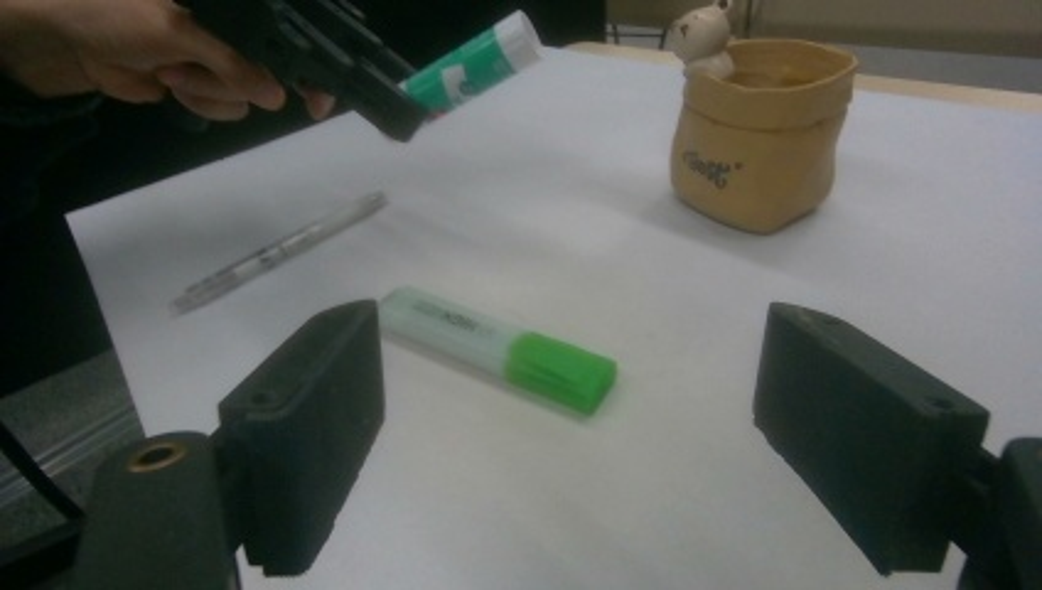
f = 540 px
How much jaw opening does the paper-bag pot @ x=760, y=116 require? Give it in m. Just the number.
0.075

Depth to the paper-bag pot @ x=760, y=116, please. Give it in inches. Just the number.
9.5

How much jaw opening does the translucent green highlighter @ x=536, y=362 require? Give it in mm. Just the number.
21

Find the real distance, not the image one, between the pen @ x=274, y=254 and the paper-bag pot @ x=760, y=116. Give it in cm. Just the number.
27.7

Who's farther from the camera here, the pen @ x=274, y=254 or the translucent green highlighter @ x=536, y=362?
pen

